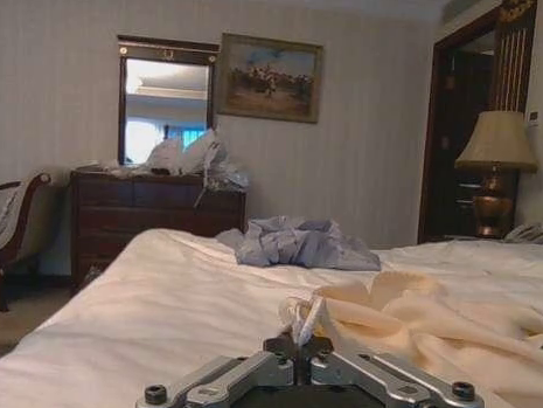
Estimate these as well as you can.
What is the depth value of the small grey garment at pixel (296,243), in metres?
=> Roughly 1.183m.
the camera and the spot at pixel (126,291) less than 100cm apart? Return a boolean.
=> true
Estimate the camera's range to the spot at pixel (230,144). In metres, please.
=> The depth is 3.529m.
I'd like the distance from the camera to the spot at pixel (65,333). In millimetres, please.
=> Depth: 556mm.
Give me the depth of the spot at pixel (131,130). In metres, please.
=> Its depth is about 3.369m.
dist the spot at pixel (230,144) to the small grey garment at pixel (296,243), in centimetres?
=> Close to 243.8cm.
